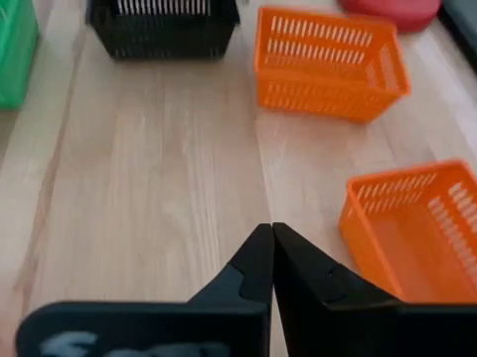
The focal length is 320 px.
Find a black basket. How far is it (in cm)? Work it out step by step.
Pixel: (148, 29)
Edges: (94, 29), (233, 29)
Apparent span = 233 - 94 = 139 px
True span ≈ 13.8 cm
Depth = focal length × true span / apparent span = 320 × 13.8 / 139 = 31.8 cm
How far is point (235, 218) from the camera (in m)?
0.276
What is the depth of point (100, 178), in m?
0.283
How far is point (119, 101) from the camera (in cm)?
32.9
